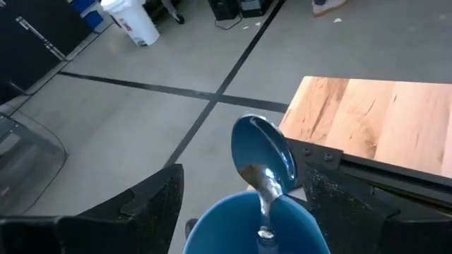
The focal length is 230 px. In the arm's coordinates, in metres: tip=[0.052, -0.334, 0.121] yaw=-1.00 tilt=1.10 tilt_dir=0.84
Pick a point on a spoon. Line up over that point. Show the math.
Spoon: pixel (263, 152)
Spot straight below the gripper: (260, 182)
Error right in the image ≈ 0.006 m
Error up in the image ≈ 0.011 m
Image right, in the arm's axes = (cos(yaw), sin(yaw)) = (cos(-1.00), sin(-1.00)) = (0.540, -0.841)
Image up, in the arm's axes = (-sin(yaw), cos(yaw)) = (0.841, 0.540)
Move = error right * image right + error up * image up = 0.006 * (0.540, -0.841) + 0.011 * (0.841, 0.540) = (0.012, 0.001) m
Goal = tip + move = (0.052, -0.334) + (0.012, 0.001) = (0.064, -0.333) m
Length of the move = sqrt(0.012^2 + 0.001^2) = 0.012 m
Lined up before moving (within 0.02 m)? 0.012 < 0.02, so yes
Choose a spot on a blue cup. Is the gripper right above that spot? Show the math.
Blue cup: pixel (233, 226)
Spot straight below the gripper: (260, 182)
Error right in the image ≈ -0.029 m
Error up in the image ≈ -0.012 m
Image right, in the arm's axes = (cos(yaw), sin(yaw)) = (cos(-1.00), sin(-1.00)) = (0.540, -0.841)
Image up, in the arm's axes = (-sin(yaw), cos(yaw)) = (0.841, 0.540)
Move = error right * image right + error up * image up = -0.029 * (0.540, -0.841) + (-0.012) * (0.841, 0.540) = (-0.026, 0.018) m
Goal = tip + move = (0.052, -0.334) + (-0.026, 0.018) = (0.026, -0.316) m
Length of the move = sqrt((-0.026)^2 + 0.018^2) = 0.032 m
Lined up (within 0.02 m)? 0.032 >= 0.02, so no
